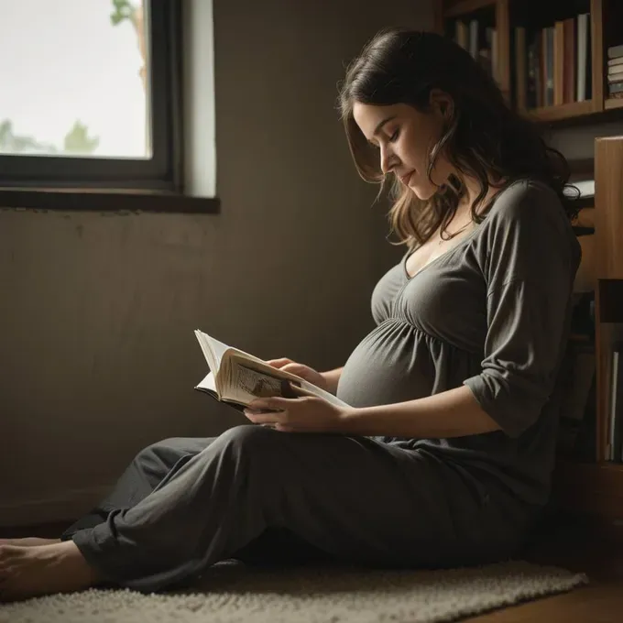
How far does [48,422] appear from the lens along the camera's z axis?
6.60 ft

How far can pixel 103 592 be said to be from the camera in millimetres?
1361

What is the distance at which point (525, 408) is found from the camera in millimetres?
1427

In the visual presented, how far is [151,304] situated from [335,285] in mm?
498

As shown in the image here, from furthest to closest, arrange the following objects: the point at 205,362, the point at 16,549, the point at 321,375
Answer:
the point at 205,362 → the point at 321,375 → the point at 16,549

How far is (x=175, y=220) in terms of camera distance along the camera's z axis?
2123 mm

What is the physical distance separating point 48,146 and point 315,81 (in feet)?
2.22

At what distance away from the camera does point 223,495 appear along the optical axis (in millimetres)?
1350

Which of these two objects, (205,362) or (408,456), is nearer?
(408,456)

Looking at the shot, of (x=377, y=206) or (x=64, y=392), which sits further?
(x=377, y=206)

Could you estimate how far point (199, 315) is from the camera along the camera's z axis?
2162mm

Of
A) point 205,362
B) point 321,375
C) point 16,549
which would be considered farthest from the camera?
point 205,362

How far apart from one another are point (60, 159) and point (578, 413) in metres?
1.30

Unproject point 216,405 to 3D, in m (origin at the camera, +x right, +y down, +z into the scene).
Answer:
(-0.23, 0.23, 2.21)

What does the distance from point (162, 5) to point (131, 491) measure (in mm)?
1259

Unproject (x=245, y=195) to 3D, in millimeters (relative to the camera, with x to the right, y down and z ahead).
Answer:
(-159, -281, 2215)

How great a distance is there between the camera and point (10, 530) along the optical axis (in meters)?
1.96

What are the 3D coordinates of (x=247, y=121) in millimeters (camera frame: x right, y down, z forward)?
(-154, -461, 2215)

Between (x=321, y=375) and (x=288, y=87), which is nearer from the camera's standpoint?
(x=321, y=375)

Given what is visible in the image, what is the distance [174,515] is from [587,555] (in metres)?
0.80

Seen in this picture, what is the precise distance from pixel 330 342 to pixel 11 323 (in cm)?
79

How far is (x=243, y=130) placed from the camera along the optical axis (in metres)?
2.21

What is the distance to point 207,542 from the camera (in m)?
1.36
